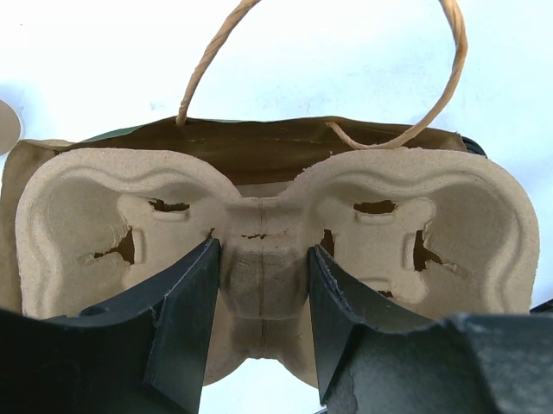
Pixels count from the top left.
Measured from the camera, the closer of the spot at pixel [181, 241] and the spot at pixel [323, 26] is the spot at pixel [181, 241].
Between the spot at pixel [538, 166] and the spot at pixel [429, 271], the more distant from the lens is the spot at pixel [538, 166].
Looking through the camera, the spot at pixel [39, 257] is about 142 mm away.
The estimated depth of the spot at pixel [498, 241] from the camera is 133 mm.
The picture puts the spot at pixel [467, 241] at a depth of 147 mm.
